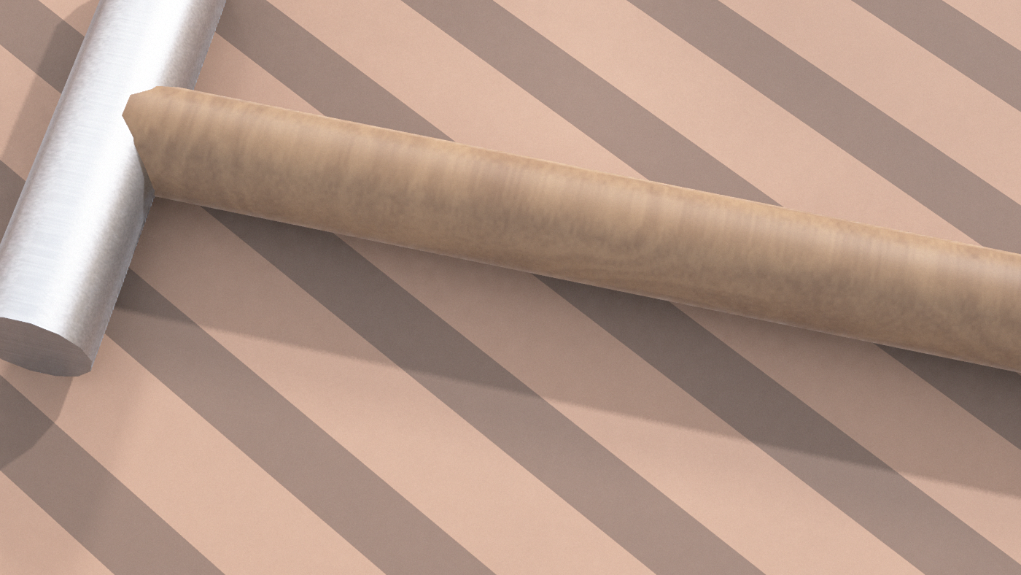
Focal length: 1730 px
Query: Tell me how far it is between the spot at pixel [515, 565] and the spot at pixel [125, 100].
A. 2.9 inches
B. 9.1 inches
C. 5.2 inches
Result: C.
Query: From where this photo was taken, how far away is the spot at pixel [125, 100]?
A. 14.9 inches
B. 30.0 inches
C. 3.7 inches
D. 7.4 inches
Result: A.
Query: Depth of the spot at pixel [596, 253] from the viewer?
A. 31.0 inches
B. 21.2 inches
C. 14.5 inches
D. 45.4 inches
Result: C.
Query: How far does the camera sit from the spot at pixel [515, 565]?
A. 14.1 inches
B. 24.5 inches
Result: A.
